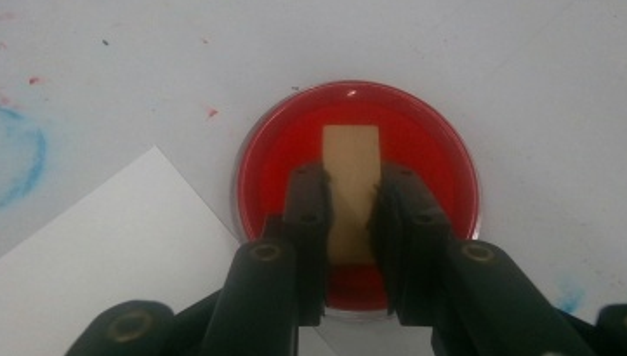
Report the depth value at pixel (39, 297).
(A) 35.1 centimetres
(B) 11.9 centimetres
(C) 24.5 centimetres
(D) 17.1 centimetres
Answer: B
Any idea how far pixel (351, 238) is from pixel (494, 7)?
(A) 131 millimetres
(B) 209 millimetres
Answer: A
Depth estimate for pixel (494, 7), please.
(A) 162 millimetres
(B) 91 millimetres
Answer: A
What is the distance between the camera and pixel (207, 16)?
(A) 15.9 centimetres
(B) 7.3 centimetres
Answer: A
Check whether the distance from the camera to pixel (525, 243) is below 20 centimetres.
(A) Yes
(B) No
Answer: A
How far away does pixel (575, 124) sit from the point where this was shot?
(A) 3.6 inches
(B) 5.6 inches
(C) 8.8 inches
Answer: B
